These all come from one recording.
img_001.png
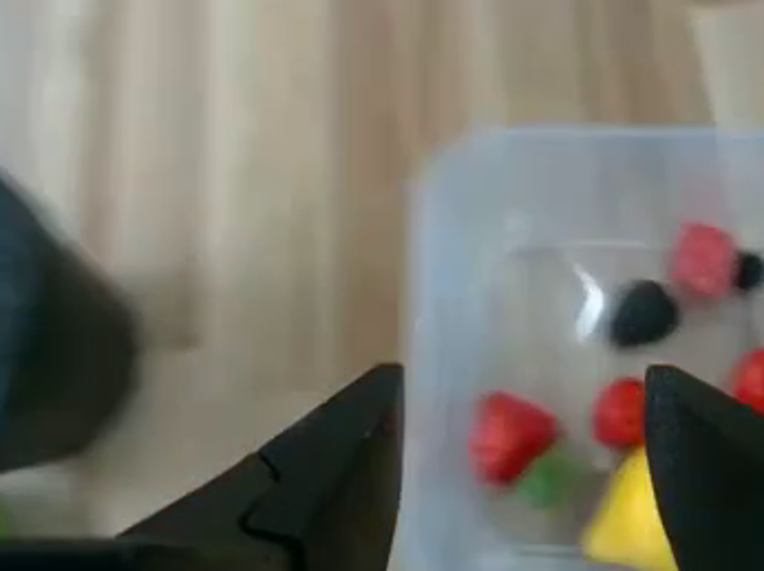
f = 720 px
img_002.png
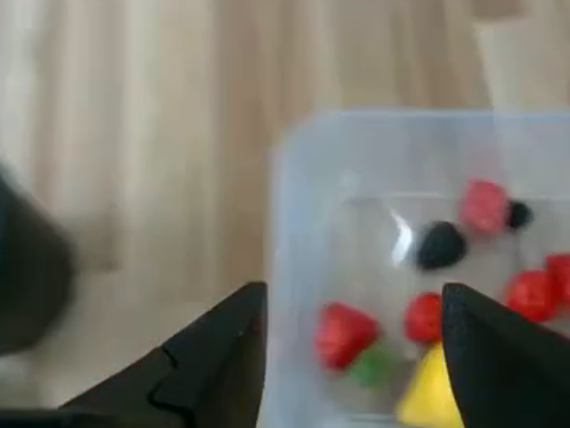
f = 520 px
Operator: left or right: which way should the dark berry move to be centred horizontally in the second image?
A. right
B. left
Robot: B
